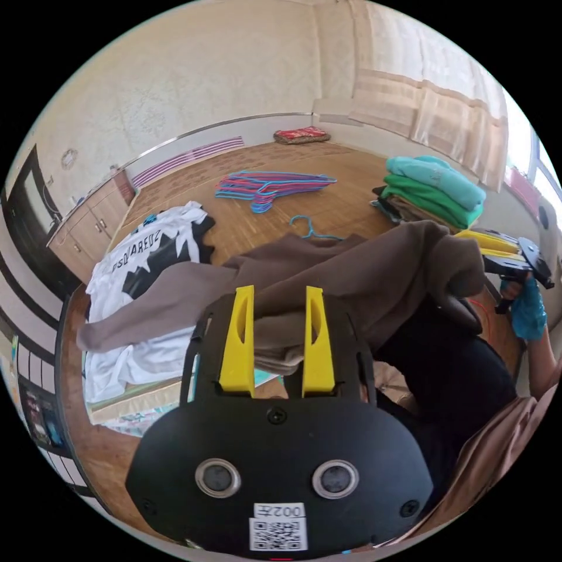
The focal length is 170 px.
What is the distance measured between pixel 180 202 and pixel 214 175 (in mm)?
419

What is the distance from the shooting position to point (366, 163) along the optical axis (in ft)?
3.368

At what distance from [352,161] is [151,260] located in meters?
1.487

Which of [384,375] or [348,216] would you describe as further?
[384,375]

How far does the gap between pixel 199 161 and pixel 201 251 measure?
1.871 m

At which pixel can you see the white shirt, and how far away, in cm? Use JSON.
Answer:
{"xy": [140, 257], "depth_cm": 50.4}

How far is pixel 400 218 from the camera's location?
495 millimetres

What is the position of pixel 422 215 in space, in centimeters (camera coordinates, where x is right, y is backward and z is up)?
(42.1, -36.5, 21.3)

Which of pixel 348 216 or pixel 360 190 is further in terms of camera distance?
pixel 360 190

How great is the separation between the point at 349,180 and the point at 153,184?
2.028m

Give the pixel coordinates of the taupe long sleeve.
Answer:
(362,274)

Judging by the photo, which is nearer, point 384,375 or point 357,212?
point 357,212

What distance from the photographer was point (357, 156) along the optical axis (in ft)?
3.828

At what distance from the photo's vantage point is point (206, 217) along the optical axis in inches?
22.44

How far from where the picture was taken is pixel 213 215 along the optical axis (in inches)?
24.90

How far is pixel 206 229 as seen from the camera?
556 mm

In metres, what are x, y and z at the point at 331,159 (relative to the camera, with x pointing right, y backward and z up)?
(0.385, -1.075, 1.018)

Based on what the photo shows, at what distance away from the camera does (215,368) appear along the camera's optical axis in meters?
0.065

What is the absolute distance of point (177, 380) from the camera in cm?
27.6
